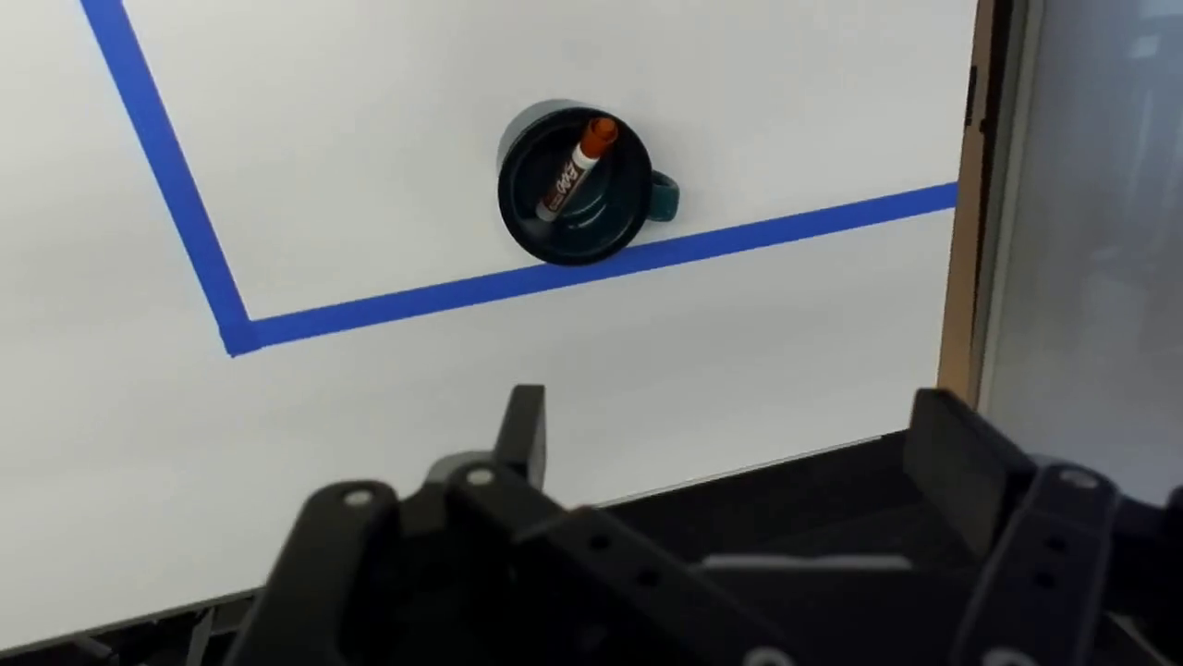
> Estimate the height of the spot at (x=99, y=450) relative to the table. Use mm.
around 0 mm
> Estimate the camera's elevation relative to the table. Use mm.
around 528 mm
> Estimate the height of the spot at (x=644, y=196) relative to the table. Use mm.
around 96 mm
